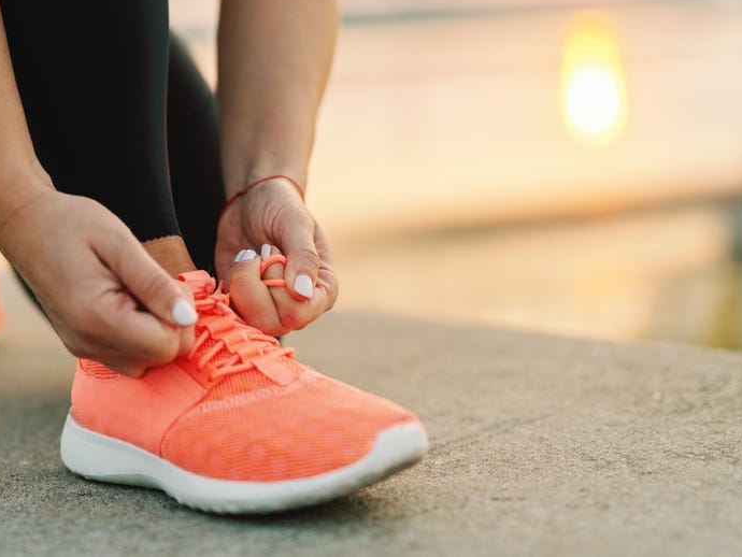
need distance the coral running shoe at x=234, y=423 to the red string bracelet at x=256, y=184 Approx. 0.23 m.
